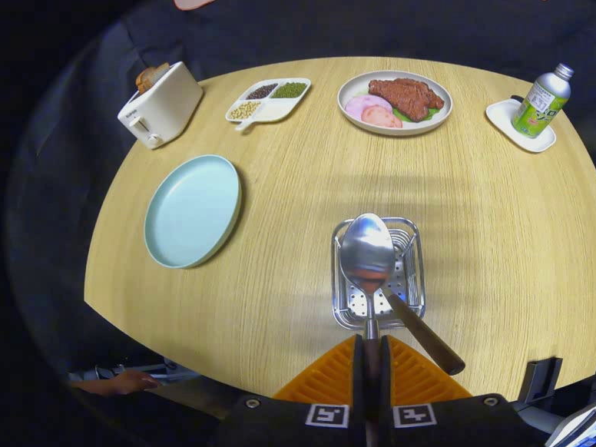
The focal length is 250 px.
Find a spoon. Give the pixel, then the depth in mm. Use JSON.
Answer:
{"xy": [367, 251], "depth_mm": 151}

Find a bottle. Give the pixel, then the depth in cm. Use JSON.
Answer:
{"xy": [541, 101], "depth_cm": 20.4}

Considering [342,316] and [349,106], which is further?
[349,106]

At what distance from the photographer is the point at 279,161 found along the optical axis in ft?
1.290

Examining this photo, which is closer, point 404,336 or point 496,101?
point 404,336

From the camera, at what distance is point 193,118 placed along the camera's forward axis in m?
0.548

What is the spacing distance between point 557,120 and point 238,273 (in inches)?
28.11

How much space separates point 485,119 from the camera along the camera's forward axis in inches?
12.76

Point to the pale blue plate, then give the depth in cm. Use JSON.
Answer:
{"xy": [193, 211], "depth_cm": 39.8}

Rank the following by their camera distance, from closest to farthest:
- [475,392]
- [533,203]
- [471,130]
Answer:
[475,392]
[533,203]
[471,130]

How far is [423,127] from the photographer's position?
321 mm

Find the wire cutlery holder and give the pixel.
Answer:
(412,305)

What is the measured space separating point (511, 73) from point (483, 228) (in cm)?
63.0

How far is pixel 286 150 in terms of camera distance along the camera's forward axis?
1.311ft

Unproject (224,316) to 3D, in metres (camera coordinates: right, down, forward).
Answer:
(-0.111, 0.143, 0.321)

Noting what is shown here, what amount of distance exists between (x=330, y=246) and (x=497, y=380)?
30.2 centimetres

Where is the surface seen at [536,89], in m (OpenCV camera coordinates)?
(0.335, -0.259, 0.199)

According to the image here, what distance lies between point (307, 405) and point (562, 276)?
1.239 ft

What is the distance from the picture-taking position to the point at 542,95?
0.635ft

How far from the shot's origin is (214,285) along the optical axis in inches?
13.54

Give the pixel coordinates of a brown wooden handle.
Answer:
(426, 336)

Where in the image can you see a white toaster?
(160, 106)

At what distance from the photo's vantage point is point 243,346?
29.8 centimetres
